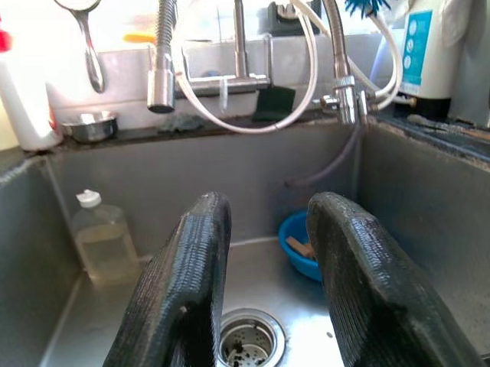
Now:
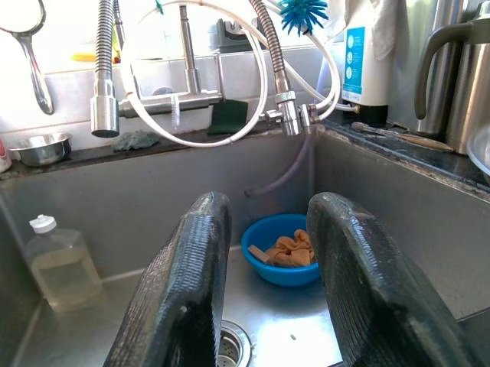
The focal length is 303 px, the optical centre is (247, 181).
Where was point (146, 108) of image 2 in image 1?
[194, 89]
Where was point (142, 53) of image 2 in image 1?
[192, 34]
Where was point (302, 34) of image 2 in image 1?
[365, 15]
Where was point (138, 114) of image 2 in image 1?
[185, 95]
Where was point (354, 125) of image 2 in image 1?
[410, 117]
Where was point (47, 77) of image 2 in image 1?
[100, 55]
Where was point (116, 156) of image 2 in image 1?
[161, 137]
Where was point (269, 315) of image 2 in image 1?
[305, 309]
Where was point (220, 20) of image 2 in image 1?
[273, 3]
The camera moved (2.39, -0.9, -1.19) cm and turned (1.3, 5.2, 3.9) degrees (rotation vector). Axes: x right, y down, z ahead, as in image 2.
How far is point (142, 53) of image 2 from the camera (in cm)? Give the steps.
In image 1: (192, 34)
Lens distortion: small
With the camera's turn undone = (192, 34) rotated by (-1.3, -5.2, -3.9) degrees = (154, 44)
Parallax in x = 154 - 142 = 12 px
Pixels from centre = 154 - 247 = -93 px
Depth = (focal length * move right - pixels from centre * move ahead) / parallax = (303 * 2.39 - (-93) * (-1.19)) / 12 = (724.17 - 110.67) / 12 = 613.5 / 12 = 51.1 cm
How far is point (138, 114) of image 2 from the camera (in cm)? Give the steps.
In image 1: (185, 95)
Lens distortion: small
With the camera's turn undone = (185, 95) rotated by (-1.3, -5.2, -3.9) degrees = (151, 106)
Parallax in x = 151 - 138 = 13 px
Pixels from centre = 151 - 247 = -96 px
Depth = (focal length * move right - pixels from centre * move ahead) / parallax = (303 * 2.39 - (-96) * (-1.19)) / 13 = (724.17 - 114.24) / 13 = 609.93 / 13 = 46.9 cm
